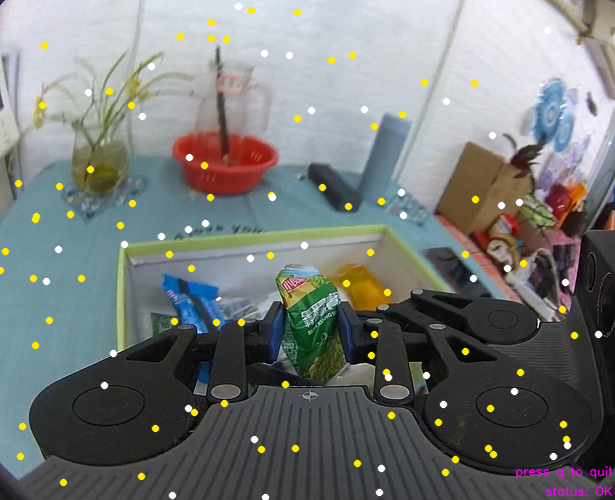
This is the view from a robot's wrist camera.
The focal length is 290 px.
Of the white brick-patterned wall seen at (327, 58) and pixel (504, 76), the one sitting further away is pixel (504, 76).
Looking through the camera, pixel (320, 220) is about 47 cm away.
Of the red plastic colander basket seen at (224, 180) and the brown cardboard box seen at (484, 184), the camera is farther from the brown cardboard box.
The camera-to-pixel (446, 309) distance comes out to 15 cm.
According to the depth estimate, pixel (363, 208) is 55 cm from the camera.
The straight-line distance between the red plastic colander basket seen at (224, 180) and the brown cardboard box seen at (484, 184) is 69 cm.
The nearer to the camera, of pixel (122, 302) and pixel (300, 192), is pixel (122, 302).
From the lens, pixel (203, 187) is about 44 cm away.
